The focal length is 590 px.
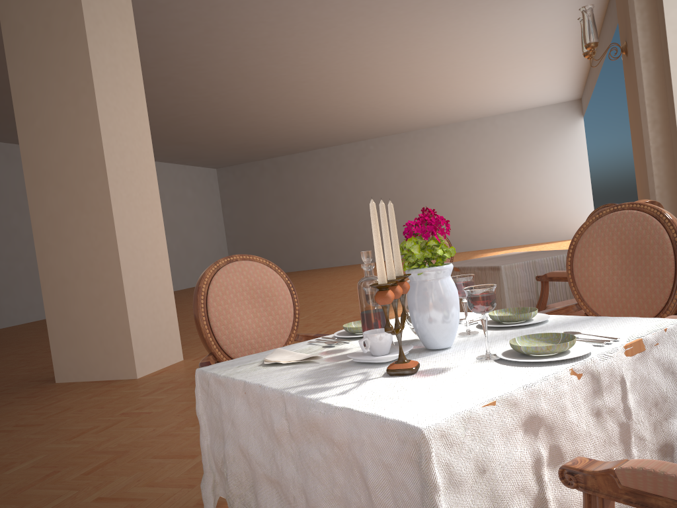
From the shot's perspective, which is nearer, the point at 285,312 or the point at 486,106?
the point at 285,312

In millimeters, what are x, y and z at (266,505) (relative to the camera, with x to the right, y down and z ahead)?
(-143, 483, 1157)

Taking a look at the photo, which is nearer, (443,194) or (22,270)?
(22,270)

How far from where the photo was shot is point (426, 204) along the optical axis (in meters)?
18.7

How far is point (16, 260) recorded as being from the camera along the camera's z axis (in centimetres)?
1288

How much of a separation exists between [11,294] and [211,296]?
12635 mm

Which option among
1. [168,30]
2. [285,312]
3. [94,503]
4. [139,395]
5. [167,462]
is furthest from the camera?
[168,30]

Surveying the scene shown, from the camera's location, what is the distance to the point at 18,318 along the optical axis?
41.8 feet

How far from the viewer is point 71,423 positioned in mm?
3720

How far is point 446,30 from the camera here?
9349 mm

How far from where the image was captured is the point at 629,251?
5.94ft

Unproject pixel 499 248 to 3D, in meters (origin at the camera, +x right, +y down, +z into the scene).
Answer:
(4.85, -0.38, 17.65)

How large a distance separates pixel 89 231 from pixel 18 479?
2.57 meters

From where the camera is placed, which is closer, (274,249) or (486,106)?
(486,106)

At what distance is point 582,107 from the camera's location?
1691 centimetres

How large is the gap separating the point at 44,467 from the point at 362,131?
15478 millimetres

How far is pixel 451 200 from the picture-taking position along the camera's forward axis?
18376 mm

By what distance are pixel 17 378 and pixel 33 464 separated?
3181 mm

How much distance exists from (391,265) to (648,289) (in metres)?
1.08

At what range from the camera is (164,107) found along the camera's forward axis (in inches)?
463

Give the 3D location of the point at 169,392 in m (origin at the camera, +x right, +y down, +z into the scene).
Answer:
(-1.22, 0.95, 4.23)

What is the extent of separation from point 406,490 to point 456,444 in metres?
0.10

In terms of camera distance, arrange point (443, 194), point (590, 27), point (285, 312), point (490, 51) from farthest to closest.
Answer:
1. point (443, 194)
2. point (490, 51)
3. point (590, 27)
4. point (285, 312)
